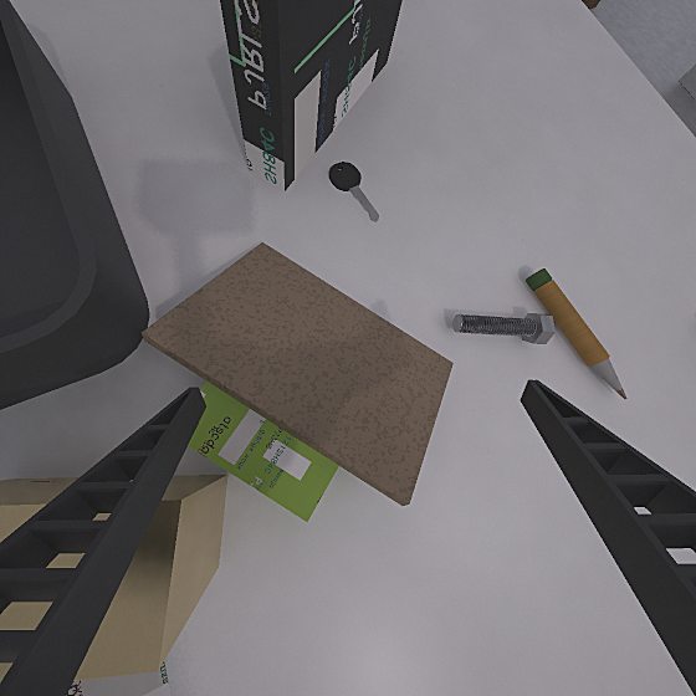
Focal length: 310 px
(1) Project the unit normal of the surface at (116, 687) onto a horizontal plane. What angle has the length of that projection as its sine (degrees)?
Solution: 0°.
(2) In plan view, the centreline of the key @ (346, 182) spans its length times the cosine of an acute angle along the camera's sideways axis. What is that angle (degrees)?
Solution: 57°.
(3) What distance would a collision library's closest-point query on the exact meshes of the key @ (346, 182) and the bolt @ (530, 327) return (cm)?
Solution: 8.6 centimeters.
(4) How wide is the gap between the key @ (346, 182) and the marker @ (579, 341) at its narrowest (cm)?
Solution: 11.3 centimeters.
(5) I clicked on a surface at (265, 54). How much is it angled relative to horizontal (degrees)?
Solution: 90°.
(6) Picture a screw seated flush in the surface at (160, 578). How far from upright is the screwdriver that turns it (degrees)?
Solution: 0°.
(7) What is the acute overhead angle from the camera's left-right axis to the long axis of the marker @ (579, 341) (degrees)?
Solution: 60°.
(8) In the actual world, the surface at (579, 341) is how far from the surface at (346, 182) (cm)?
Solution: 19.3 centimeters.
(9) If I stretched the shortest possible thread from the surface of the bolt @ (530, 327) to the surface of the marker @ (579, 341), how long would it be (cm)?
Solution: 1.2 centimeters.
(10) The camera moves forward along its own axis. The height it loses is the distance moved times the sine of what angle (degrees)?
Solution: 71°.
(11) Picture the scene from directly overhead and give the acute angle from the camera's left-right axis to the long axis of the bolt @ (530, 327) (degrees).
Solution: 0°.
